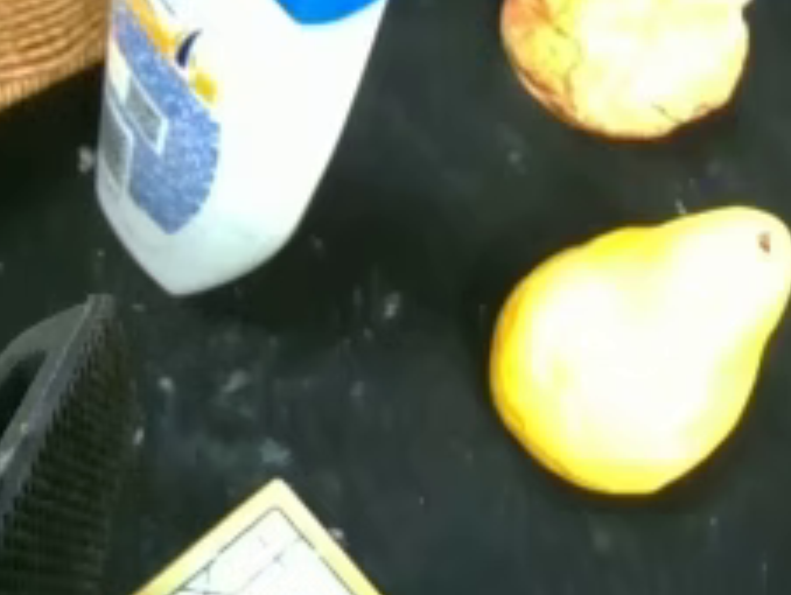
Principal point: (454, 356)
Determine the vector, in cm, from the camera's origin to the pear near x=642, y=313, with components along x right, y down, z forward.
(4.6, -1.0, 27.6)
